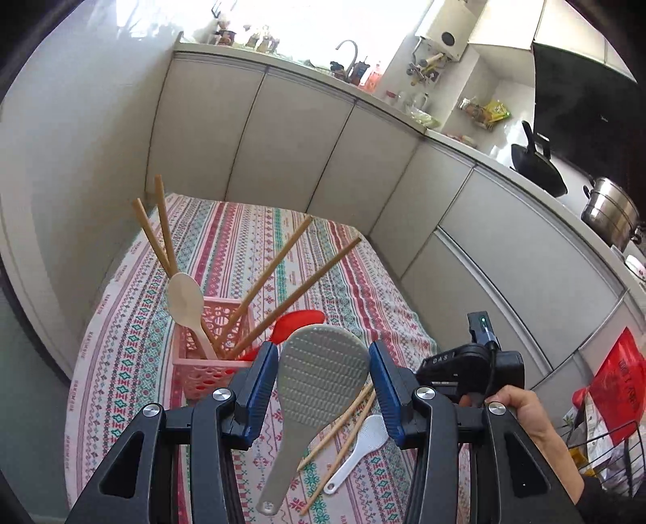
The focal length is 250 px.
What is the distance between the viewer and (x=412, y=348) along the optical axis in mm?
457

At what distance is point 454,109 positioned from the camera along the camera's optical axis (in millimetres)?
1125

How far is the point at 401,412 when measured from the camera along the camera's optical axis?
2.78 inches

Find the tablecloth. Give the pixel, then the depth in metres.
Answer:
(242, 241), 0.499 metres

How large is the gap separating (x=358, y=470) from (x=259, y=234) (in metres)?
0.492

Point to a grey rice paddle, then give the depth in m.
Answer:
[319,382], 0.112 m

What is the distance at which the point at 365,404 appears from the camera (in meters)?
0.329

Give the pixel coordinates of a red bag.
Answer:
[617, 382]

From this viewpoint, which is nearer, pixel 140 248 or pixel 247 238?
pixel 140 248

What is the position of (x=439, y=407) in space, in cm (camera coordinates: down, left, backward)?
(4.1, -3.8, -6.9)

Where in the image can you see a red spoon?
[296,322]

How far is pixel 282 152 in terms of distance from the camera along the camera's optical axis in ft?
3.145

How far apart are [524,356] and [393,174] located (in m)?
1.020

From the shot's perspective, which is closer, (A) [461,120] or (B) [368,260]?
(B) [368,260]

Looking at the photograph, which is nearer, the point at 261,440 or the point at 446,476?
the point at 446,476

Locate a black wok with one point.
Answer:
(536, 161)

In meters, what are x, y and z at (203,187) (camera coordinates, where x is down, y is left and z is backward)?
(-0.429, 0.544, -0.963)

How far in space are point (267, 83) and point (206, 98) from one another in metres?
0.250

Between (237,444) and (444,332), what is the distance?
3.179ft

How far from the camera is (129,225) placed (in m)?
0.775

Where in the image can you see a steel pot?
(609, 209)

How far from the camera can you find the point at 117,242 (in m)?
0.676

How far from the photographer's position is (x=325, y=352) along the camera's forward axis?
11.3cm
